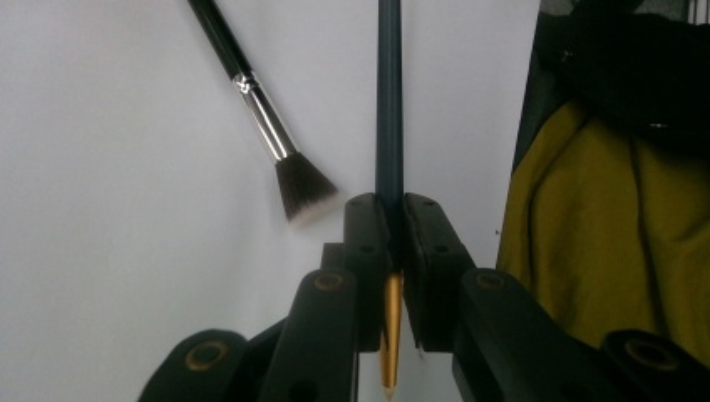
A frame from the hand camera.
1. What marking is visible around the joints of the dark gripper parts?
Gold-coloured rings
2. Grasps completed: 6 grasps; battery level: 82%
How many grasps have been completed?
A total of 6 grasps have been completed.
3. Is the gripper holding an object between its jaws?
Yes, it is.
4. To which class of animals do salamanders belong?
Amphibians
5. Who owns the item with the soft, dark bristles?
The photo does not show who owns it, so I cannot tell.
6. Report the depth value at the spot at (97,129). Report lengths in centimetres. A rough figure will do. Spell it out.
Seventeen centimetres.
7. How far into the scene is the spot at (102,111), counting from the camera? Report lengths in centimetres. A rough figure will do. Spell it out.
Seventeen centimetres.
